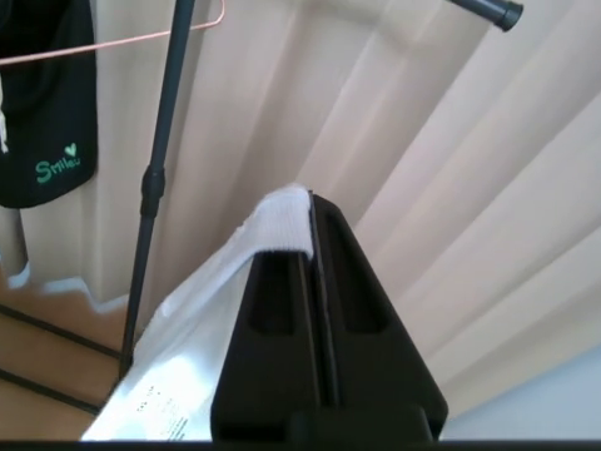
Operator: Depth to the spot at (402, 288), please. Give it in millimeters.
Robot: 923 mm.
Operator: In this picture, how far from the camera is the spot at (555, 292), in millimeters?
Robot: 834 mm.
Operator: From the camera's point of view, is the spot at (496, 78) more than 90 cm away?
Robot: No.
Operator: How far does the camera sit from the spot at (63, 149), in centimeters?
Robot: 74.5 cm.
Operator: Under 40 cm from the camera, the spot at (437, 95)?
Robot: No.
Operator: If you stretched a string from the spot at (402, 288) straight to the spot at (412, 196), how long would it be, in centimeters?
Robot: 26.0 cm.
